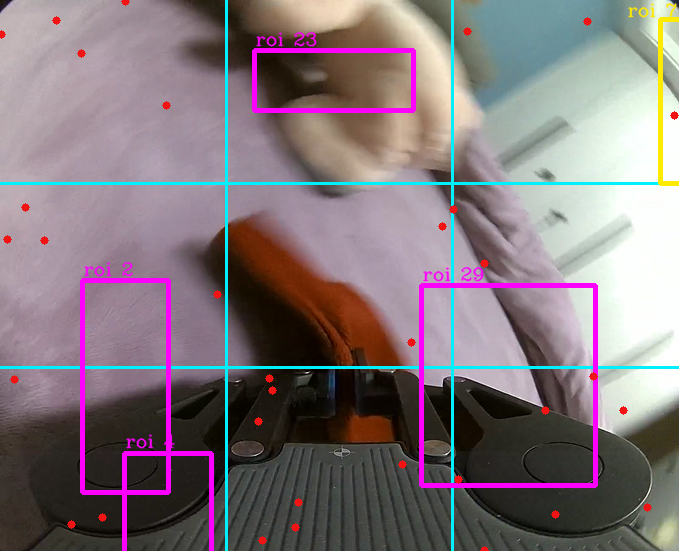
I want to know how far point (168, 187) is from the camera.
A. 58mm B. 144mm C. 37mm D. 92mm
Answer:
B.
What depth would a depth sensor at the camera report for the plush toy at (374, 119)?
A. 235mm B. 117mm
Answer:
A.
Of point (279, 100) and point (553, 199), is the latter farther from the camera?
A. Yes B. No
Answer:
A.
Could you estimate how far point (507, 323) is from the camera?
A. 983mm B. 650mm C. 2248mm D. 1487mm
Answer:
B.
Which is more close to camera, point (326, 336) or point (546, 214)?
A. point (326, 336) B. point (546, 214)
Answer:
A.
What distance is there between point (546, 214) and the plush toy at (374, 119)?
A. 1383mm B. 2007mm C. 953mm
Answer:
B.
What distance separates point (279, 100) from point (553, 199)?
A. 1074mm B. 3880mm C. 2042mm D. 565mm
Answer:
C.
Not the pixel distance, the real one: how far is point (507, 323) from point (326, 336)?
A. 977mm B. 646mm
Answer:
B.
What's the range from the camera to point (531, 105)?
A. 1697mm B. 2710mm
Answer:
A.
